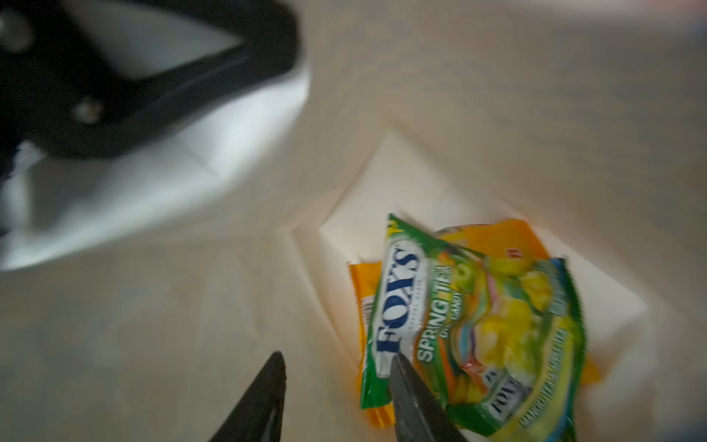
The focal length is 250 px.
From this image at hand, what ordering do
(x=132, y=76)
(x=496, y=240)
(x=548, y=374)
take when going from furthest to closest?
(x=496, y=240), (x=548, y=374), (x=132, y=76)

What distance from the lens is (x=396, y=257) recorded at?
8.27 inches

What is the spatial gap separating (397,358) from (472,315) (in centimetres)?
13.5

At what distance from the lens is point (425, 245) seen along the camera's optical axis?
21.2cm

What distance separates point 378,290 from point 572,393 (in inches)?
5.67

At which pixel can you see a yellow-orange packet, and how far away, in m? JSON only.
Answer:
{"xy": [497, 237], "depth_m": 0.218}

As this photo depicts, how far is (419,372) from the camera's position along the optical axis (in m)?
0.188

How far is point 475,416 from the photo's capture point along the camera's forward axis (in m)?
0.178

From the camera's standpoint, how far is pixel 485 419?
0.175m

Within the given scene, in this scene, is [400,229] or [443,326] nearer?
[443,326]

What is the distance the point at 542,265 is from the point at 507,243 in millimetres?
28

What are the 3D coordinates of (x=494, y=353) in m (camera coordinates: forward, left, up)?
(0.179, -0.114, -0.089)

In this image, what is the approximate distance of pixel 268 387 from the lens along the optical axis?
74 millimetres

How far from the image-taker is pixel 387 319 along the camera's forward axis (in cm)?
19.6

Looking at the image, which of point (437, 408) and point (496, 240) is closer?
point (437, 408)

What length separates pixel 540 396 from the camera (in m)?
0.168

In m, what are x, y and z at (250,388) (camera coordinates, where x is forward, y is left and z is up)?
(0.074, 0.026, -0.046)

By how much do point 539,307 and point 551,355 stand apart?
30 millimetres
